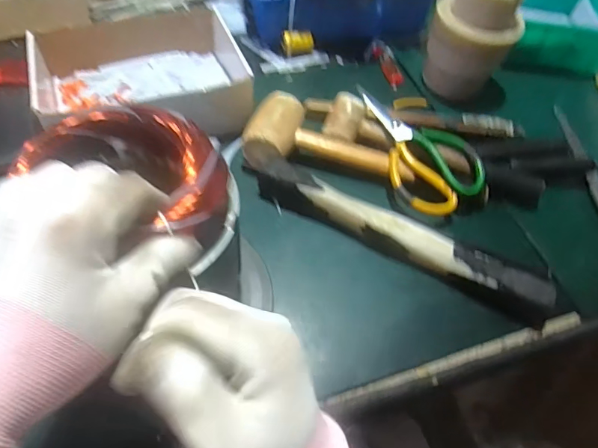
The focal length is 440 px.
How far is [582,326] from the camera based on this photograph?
0.45 m

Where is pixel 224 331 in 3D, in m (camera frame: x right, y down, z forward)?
(-0.032, 0.047, 0.190)

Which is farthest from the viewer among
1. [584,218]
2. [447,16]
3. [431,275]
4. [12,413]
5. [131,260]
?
[447,16]

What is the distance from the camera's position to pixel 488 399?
1.05m

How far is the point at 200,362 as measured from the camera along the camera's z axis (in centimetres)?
18.4

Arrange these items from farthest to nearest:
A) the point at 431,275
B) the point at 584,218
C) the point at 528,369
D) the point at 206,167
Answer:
1. the point at 528,369
2. the point at 584,218
3. the point at 431,275
4. the point at 206,167

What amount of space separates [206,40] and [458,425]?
0.70 meters

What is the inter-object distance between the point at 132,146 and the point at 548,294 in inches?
15.79

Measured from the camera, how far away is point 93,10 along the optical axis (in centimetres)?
75.8

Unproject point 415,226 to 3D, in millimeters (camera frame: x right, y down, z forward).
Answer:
(121, 2, 462)

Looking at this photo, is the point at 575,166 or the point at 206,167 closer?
the point at 206,167

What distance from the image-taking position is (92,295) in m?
0.21

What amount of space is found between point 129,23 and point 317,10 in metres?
0.27

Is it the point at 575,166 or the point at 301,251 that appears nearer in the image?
the point at 301,251

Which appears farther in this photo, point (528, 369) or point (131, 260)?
point (528, 369)

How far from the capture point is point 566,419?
3.073ft

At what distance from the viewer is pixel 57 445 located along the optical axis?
34.7cm

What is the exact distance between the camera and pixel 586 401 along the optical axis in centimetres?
90.0

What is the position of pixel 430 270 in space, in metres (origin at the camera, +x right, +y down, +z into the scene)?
(0.136, 0.048, 0.455)

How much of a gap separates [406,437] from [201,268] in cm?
47.0

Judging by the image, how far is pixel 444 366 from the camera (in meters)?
0.41

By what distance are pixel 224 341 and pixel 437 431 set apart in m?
0.67

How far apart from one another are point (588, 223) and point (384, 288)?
265 millimetres
